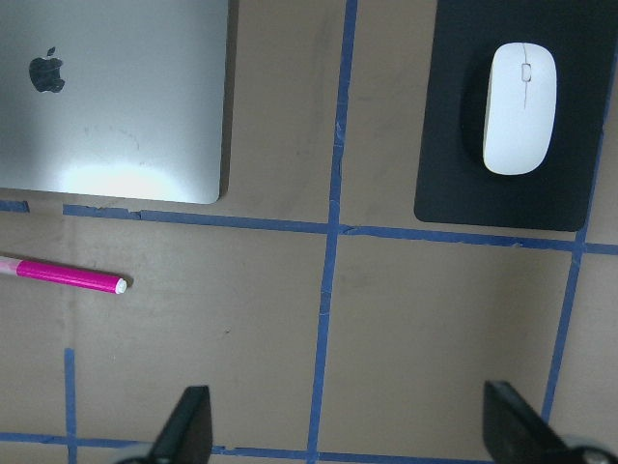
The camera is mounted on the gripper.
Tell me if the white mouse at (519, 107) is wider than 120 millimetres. No
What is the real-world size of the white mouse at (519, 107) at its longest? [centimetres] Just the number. 11
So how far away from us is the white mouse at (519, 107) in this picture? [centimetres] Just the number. 38
